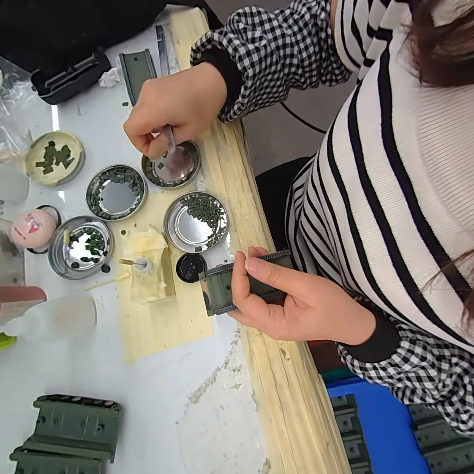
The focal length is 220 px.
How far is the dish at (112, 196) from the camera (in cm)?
29.3
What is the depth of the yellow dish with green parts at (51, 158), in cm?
30.6
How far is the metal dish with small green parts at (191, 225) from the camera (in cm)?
27.8
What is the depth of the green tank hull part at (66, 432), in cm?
23.0
